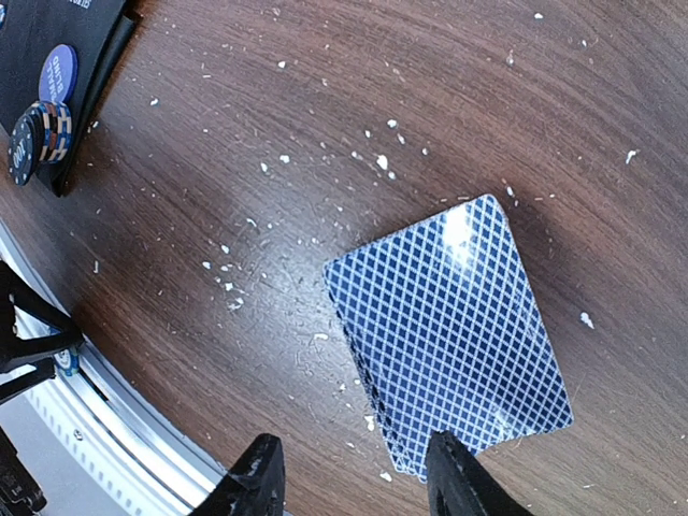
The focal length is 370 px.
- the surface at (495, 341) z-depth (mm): 105
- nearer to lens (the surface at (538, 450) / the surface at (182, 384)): surface at (538, 450)
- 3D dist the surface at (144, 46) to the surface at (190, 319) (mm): 149
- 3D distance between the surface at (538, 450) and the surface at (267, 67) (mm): 210
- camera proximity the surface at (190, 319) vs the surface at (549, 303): surface at (549, 303)
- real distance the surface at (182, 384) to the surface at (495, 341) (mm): 159
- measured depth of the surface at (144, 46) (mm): 154
